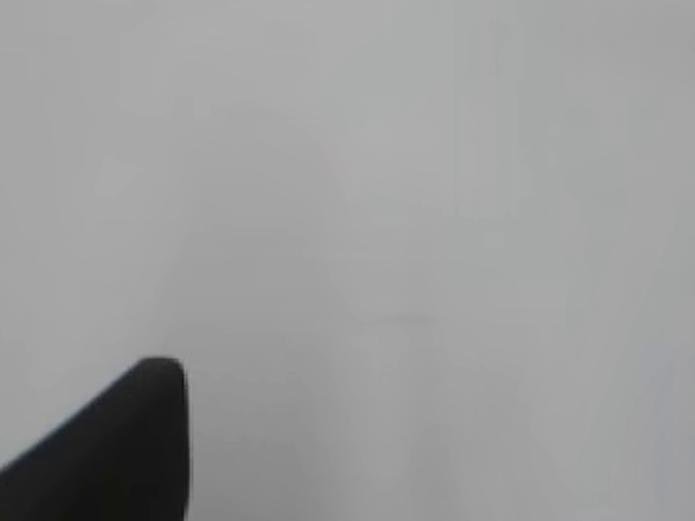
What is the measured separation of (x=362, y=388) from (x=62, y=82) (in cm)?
25.1

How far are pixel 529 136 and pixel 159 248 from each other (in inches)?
7.35

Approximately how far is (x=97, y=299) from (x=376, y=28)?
0.716 ft

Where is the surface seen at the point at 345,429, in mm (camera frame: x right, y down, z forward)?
(0, 65, 381)

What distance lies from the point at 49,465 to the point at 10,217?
391mm

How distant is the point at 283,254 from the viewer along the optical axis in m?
0.436

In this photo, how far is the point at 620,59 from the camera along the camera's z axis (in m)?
0.503

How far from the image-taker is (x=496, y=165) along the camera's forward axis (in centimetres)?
46.0

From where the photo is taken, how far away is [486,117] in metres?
0.482

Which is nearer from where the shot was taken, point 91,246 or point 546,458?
point 546,458

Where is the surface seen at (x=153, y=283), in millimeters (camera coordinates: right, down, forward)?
(-84, 9, 432)

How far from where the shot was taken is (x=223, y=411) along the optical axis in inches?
15.36

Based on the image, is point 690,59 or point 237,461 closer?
point 237,461

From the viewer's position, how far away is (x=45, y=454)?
0.098 metres

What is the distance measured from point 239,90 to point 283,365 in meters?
0.174

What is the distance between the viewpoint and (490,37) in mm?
523

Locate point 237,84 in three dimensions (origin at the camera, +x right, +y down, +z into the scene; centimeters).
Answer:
(-5.9, -9.4, 51.1)

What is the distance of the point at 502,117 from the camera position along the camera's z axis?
0.482 meters

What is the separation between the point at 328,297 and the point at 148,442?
1.024 feet

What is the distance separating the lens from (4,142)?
1.623ft

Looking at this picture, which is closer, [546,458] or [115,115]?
[546,458]
